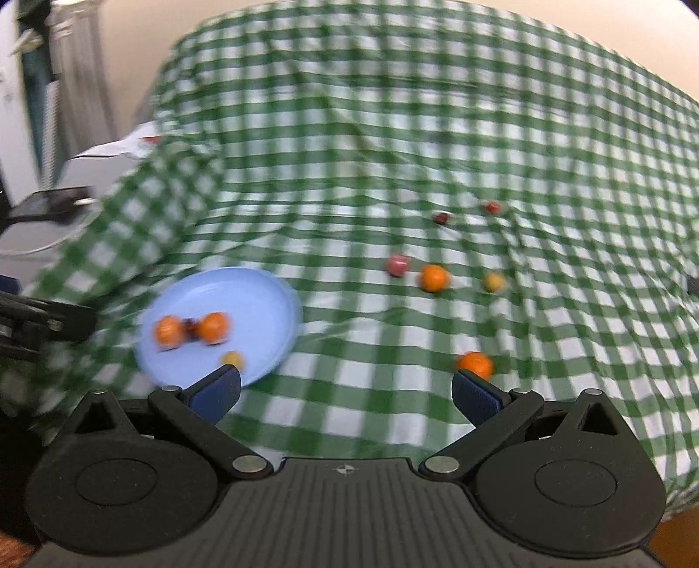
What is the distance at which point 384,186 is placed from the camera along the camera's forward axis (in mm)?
614

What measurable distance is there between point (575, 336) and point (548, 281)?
0.12 metres

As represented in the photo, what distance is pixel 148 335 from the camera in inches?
13.47

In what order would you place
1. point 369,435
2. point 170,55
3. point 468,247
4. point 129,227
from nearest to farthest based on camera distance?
point 369,435
point 129,227
point 468,247
point 170,55

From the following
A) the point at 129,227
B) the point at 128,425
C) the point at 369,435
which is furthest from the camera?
the point at 129,227

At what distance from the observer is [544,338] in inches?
14.25

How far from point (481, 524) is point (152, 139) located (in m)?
0.70

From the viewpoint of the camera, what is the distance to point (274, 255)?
0.49 metres

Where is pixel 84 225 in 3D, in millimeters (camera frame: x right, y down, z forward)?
(-363, -93, 338)

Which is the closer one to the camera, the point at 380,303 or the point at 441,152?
the point at 380,303

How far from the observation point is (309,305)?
16.26 inches

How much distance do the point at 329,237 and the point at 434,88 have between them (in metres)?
0.39

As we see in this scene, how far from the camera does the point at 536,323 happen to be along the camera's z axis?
0.38 metres

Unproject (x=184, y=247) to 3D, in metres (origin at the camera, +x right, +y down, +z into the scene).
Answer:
(-0.277, -0.076, 0.504)

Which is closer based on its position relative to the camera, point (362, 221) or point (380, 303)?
point (380, 303)

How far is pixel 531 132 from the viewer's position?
562 millimetres

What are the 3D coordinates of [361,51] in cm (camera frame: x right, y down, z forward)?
(3.0, -48.8, 53.1)

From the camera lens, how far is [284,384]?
1.075ft

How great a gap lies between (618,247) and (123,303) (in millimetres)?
889

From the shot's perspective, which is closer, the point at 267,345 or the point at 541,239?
the point at 267,345

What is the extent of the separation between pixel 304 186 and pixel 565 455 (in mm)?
649

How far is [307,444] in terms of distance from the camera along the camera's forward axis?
0.28 meters

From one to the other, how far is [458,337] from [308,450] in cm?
21.5
